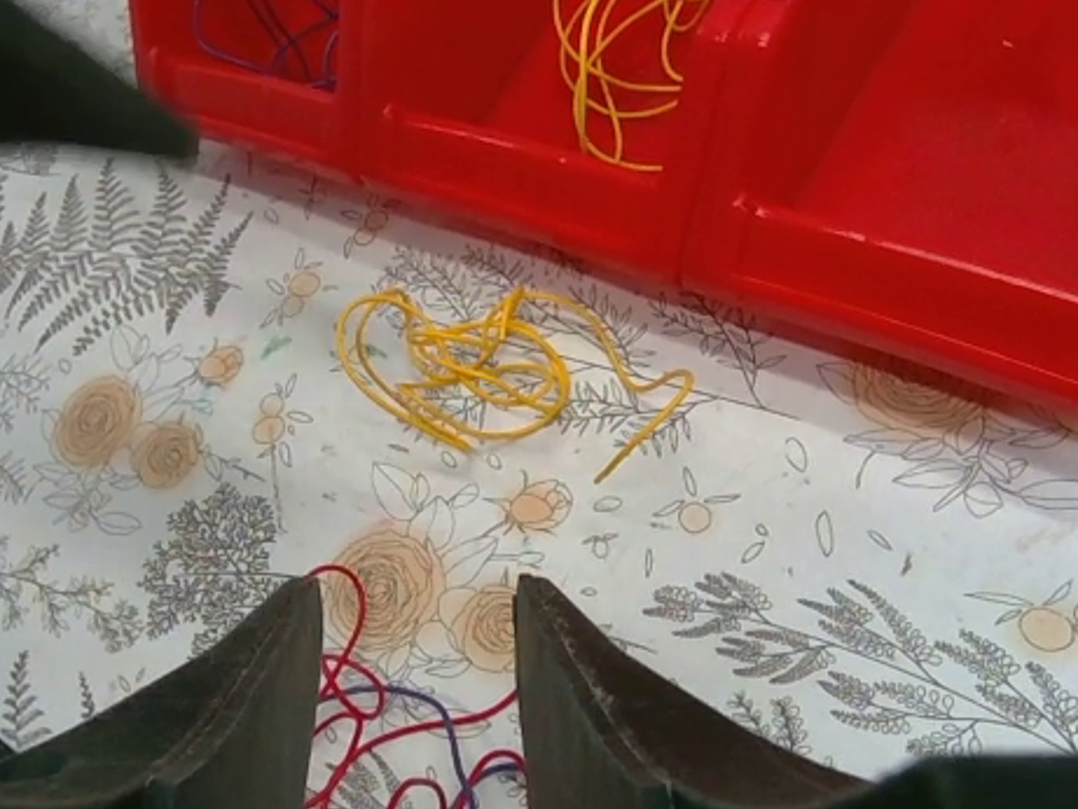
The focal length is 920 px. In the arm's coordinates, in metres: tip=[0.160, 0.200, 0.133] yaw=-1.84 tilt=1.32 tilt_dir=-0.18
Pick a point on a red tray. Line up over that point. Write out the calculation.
Red tray: at (915, 146)
Going straight down, the gripper lands at: (574, 726)
Gap right in the picture ~ 0.119 m
Gap up in the picture ~ 0.168 m
Picture right, in the arm's axes = (cos(yaw), sin(yaw)) = (cos(-1.84), sin(-1.84)) = (-0.266, -0.964)
Picture up, in the arm's axes = (-sin(yaw), cos(yaw)) = (0.964, -0.266)
Move = gap right * picture right + gap up * picture up = 0.119 * (-0.266, -0.964) + 0.168 * (0.964, -0.266) = (0.130, -0.159) m
New position = tip + move = (0.160, 0.200) + (0.130, -0.159) = (0.290, 0.041) m
Distance to move = sqrt(0.130**2 + (-0.159)**2) = 0.205 m
Already lined up (within 0.02 m)? 0.205 >= 0.02, so no
